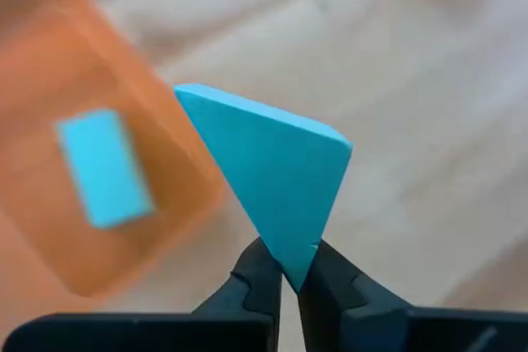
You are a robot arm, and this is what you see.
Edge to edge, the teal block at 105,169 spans 3 cm.
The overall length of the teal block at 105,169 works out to 6 cm.
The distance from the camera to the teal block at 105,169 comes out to 18 cm.
